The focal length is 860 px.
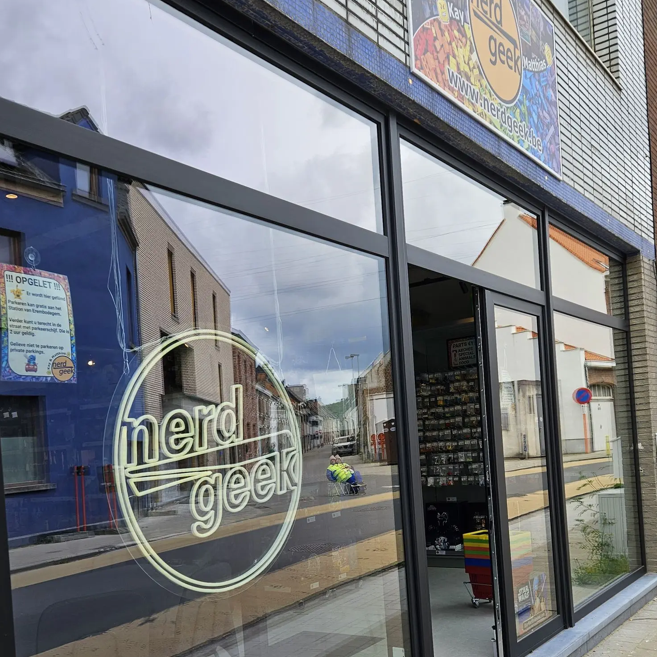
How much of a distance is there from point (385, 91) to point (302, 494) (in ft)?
6.72

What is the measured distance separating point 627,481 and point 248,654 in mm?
5664

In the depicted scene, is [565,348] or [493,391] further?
[565,348]

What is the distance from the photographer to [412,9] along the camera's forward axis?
4.51 metres

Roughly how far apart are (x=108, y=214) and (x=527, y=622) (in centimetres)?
425

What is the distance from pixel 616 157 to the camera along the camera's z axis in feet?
25.8

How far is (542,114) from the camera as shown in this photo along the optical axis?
20.4ft

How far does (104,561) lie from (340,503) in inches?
56.8

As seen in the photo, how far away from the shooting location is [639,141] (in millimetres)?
8631

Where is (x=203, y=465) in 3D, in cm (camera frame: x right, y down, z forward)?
(-44, 48, 305)

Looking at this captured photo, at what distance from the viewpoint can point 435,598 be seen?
7635mm

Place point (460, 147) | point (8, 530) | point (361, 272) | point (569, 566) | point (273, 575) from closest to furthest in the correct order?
point (8, 530) → point (273, 575) → point (361, 272) → point (460, 147) → point (569, 566)

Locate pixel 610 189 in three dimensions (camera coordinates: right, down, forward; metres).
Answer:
(2.53, -1.24, 7.66)

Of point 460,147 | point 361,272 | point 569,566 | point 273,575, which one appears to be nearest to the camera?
point 273,575

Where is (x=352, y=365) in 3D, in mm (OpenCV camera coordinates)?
(111, 176, 4066)

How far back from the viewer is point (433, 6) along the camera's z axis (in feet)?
15.6

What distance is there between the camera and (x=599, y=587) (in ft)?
23.2

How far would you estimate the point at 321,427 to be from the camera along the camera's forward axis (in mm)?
3806

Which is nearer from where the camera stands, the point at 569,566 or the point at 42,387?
the point at 42,387

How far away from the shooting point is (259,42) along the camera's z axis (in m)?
3.63

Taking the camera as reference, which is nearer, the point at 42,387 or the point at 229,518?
the point at 42,387

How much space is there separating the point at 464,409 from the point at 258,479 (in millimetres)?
5675

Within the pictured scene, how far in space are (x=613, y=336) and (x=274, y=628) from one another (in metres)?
5.60
